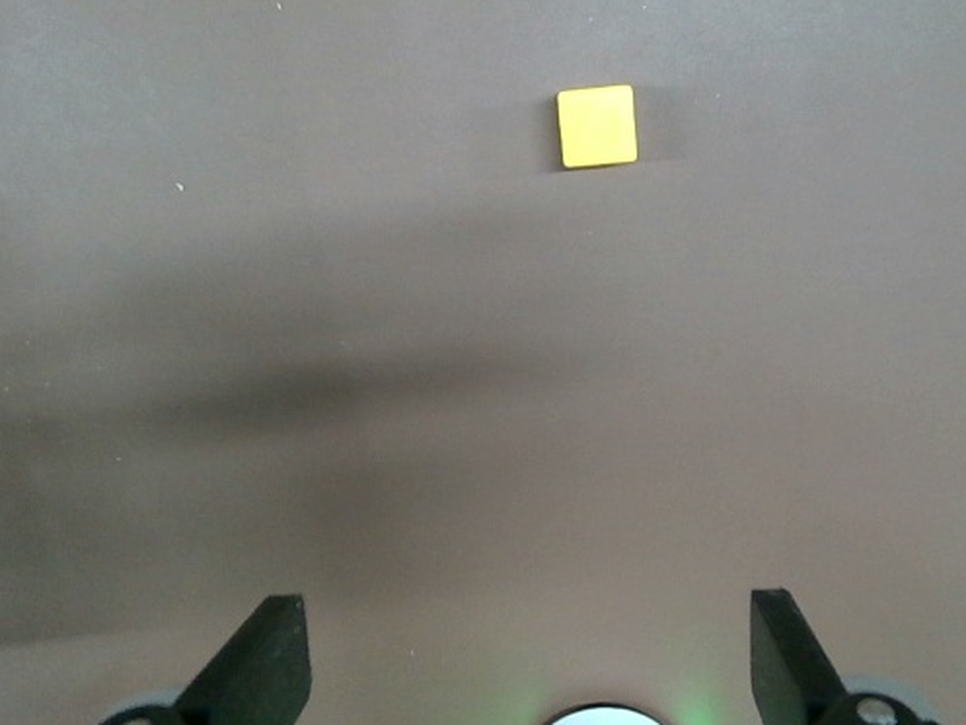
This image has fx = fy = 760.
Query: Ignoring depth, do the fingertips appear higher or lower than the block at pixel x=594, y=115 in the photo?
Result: Lower
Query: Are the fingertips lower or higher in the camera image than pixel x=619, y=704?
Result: Higher
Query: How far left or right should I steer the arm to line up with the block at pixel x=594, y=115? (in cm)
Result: Right by 2.5 cm
